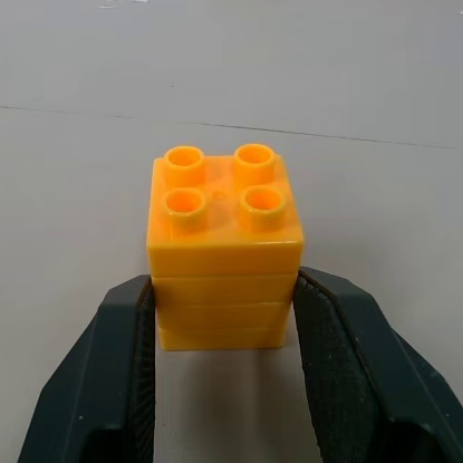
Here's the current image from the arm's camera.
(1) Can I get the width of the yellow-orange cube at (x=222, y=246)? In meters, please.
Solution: 0.030 meters
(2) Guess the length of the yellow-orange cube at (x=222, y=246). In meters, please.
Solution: 0.045 meters
